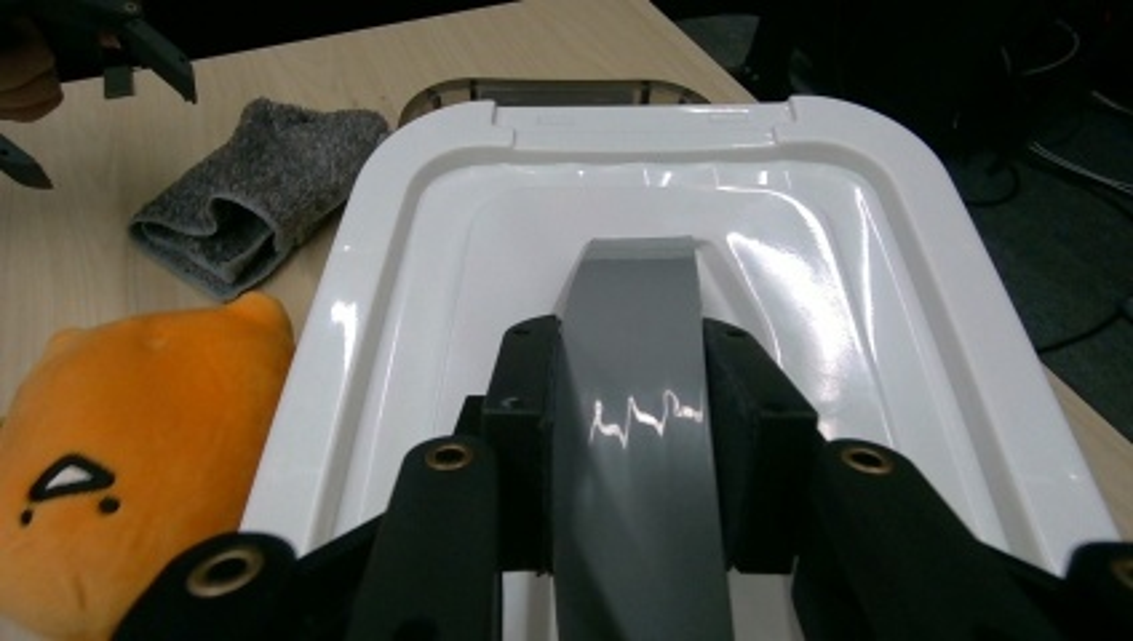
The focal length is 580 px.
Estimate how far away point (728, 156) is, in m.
0.166
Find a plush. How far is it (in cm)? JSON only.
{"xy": [134, 425], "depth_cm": 21.5}
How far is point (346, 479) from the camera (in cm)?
10.9
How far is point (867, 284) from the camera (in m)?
0.138
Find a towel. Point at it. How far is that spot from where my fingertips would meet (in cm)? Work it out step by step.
Where the fingertips would meet: at (612, 354), depth ≈ 11.2 cm
Towel: at (273, 172), depth ≈ 36.6 cm
Ahead = object depth - fingertip depth = 36.6 - 11.2 = 25.4 cm
Right of the fingertips ≈ -19.4 cm
Down from the fingertips ≈ -10.1 cm
Distance = √(ahead² + right² + down²) = √(25.4² + (-19.4)² + (-10.1)²) = 33.5 cm
